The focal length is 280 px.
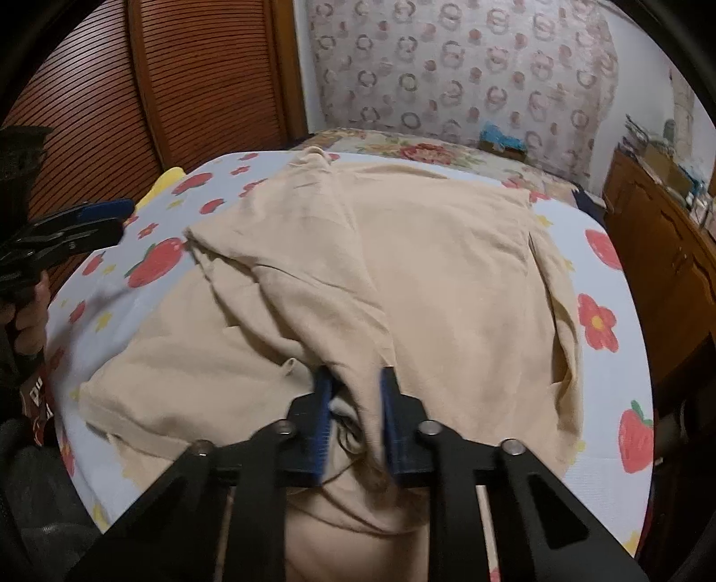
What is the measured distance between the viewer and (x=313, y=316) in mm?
127

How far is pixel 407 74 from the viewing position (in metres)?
1.387

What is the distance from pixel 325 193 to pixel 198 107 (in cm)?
97.2

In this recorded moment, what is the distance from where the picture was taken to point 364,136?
47.02 inches

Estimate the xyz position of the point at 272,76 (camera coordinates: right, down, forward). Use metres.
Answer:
(-0.401, -1.065, 0.920)

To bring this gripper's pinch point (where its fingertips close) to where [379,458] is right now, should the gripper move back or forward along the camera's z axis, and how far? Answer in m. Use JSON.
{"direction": "back", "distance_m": 0.042}

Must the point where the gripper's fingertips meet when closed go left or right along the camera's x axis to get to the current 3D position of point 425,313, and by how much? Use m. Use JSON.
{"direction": "right", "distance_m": 0.034}

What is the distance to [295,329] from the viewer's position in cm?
12.7

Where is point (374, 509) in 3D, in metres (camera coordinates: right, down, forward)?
(0.007, 0.080, 0.087)

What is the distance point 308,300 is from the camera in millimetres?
134

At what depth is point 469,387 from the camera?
116mm

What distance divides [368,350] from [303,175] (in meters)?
0.205

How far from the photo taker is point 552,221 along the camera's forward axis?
9.31 inches

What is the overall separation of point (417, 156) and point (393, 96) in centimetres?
102.0

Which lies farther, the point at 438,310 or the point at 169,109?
the point at 169,109

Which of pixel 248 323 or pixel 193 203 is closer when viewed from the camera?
pixel 248 323

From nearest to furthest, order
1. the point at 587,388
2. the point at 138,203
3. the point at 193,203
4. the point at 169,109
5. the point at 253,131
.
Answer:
the point at 587,388 < the point at 193,203 < the point at 138,203 < the point at 169,109 < the point at 253,131

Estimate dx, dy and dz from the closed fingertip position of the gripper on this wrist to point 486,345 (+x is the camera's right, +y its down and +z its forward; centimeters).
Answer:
(6.5, -1.5, 0.2)

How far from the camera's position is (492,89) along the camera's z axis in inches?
48.58

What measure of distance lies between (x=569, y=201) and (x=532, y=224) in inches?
38.87

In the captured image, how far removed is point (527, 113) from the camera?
1.226 m

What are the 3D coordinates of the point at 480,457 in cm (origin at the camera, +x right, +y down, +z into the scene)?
(3.5, 4.3, 6.4)

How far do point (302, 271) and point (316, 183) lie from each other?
0.118 m

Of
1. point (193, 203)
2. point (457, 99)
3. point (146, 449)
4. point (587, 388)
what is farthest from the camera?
point (457, 99)

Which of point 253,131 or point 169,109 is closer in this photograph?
point 169,109

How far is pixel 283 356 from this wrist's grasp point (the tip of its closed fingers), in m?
0.039

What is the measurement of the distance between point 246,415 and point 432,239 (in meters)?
0.154
